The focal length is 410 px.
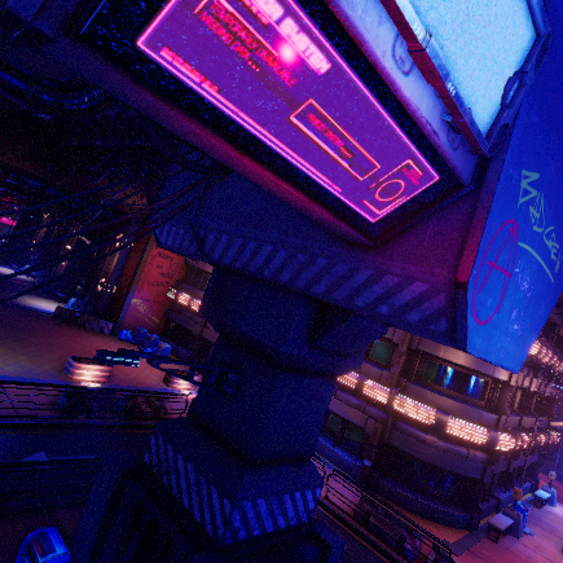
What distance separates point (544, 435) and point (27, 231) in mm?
31899

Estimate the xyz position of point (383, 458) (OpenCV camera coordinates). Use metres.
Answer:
(4.87, 8.47, 21.84)

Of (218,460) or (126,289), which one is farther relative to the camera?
(126,289)

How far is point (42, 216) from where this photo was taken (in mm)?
47923

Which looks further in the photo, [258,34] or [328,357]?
[328,357]

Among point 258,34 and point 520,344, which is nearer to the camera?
point 258,34

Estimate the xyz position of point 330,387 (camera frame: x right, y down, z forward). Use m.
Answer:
(1.06, 2.31, 9.75)

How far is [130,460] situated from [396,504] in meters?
15.5

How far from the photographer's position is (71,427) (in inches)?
628

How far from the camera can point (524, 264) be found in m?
7.04

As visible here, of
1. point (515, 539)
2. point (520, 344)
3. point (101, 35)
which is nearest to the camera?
point (101, 35)

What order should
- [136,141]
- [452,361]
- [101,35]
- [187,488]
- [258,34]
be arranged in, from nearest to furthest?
[101,35] < [258,34] < [187,488] < [136,141] < [452,361]

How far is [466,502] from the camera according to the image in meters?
21.5

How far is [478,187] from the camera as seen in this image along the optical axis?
215 inches

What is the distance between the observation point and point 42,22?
7.80 feet

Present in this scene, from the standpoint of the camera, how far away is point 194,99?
10.7 feet

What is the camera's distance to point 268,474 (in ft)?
28.1

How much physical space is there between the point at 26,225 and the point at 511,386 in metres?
53.8

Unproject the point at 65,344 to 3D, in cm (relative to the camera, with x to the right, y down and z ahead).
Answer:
(-1315, 375, 2479)

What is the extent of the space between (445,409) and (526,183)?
663 inches

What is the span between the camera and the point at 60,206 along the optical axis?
1270 inches

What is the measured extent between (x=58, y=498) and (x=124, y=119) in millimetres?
14543

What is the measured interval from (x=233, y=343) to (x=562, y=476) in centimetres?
5019
